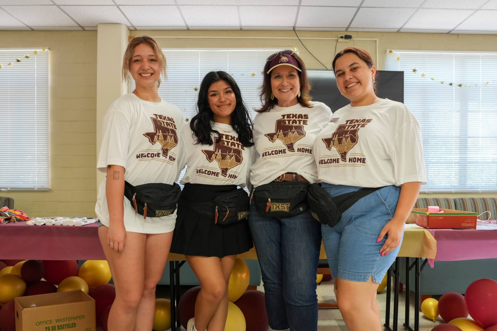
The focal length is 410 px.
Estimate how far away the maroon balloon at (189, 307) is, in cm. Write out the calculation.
Edges: (195, 286), (185, 329)
Physical span ~ 25.2 cm
Span in the image = sqrt((195 - 185)**2 + (329 - 286)**2) = 44 px
Distance = focal length * physical span / span in the image = 410 * 25.2 / 44 = 234.8 cm
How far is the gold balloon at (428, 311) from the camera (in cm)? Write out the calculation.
Edges: (432, 298), (433, 321)
Physical span ~ 16.0 cm
Span in the image = sqrt((433 - 432)**2 + (321 - 298)**2) = 23 px
Distance = focal length * physical span / span in the image = 410 * 16.0 / 23 = 285.2 cm
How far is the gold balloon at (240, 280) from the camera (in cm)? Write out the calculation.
Edges: (243, 259), (230, 302)
Physical span ~ 25.7 cm
Span in the image = sqrt((243 - 230)**2 + (302 - 259)**2) = 45 px
Distance = focal length * physical span / span in the image = 410 * 25.7 / 45 = 234.2 cm
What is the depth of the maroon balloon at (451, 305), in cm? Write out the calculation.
Edges: (447, 292), (454, 318)
Physical span ~ 16.7 cm
Span in the image = sqrt((454 - 447)**2 + (318 - 292)**2) = 27 px
Distance = focal length * physical span / span in the image = 410 * 16.7 / 27 = 253.6 cm
